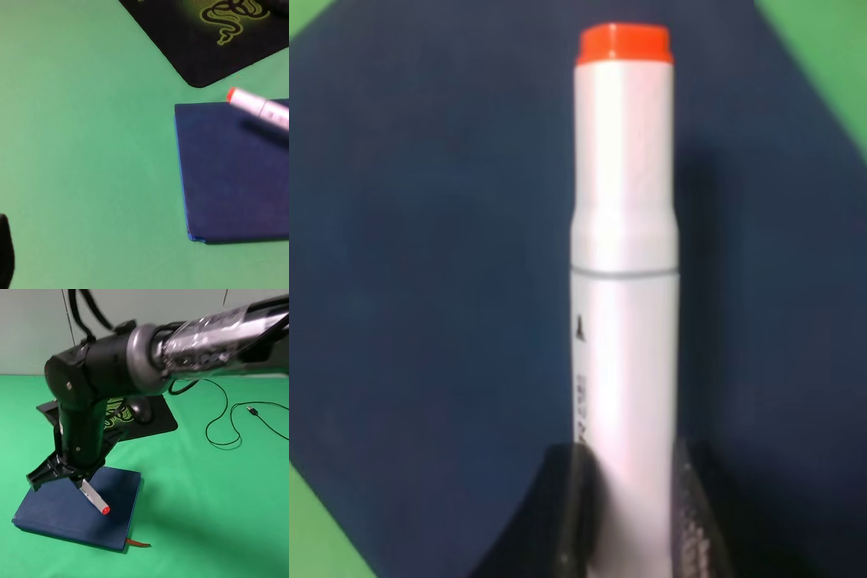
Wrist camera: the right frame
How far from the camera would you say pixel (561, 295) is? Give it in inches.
Around 7.2 in

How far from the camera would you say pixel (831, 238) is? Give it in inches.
Around 6.8 in

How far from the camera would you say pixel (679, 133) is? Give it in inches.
Around 6.8 in

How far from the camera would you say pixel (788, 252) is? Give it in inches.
Around 6.9 in

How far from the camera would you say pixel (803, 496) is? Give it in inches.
Around 7.1 in

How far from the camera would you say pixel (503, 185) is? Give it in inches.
Around 7.1 in

